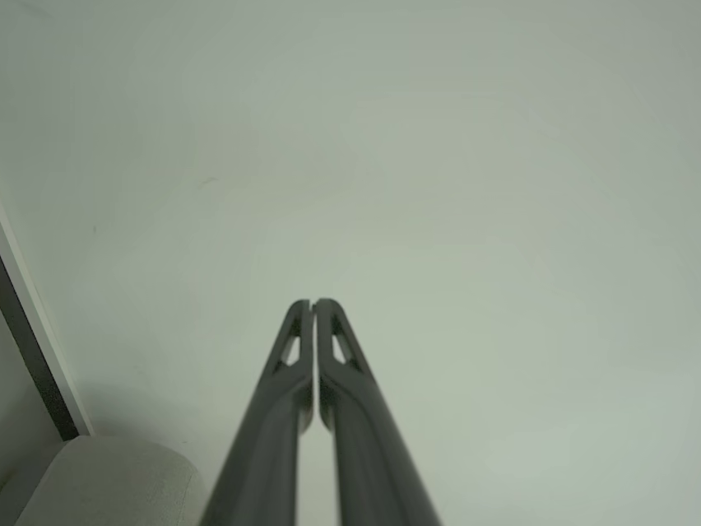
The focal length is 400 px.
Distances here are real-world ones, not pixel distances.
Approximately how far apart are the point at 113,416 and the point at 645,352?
101.1 cm

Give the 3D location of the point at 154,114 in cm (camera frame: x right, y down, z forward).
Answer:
(-25.3, -19.4, 49.9)

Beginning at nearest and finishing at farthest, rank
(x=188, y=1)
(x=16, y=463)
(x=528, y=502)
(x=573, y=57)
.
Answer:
(x=188, y=1) → (x=573, y=57) → (x=16, y=463) → (x=528, y=502)

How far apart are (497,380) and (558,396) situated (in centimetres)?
13.0

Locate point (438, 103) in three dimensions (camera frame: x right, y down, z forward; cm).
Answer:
(11.1, -20.3, 53.1)

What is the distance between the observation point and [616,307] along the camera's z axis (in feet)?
2.316

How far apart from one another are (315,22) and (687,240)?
629 millimetres

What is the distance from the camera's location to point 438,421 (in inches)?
32.05

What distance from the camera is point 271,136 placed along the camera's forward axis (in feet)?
1.733

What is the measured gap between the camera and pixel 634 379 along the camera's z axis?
30.84 inches

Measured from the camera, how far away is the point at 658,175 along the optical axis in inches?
23.62

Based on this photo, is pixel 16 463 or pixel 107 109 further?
pixel 16 463

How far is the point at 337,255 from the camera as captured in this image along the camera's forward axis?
0.621m

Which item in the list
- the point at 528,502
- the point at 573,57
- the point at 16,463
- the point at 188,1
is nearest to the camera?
the point at 188,1

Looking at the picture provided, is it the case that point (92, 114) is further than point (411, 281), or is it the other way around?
point (411, 281)

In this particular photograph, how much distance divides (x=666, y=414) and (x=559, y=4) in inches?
30.92

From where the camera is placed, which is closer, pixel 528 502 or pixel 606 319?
pixel 606 319

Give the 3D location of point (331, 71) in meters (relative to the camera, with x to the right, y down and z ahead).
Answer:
(-0.024, -0.235, 0.500)

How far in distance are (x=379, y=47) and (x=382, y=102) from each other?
6.2 centimetres

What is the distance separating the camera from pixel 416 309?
68.0 centimetres

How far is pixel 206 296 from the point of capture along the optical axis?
635mm

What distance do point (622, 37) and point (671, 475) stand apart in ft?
3.050

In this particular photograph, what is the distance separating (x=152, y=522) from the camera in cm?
54.1
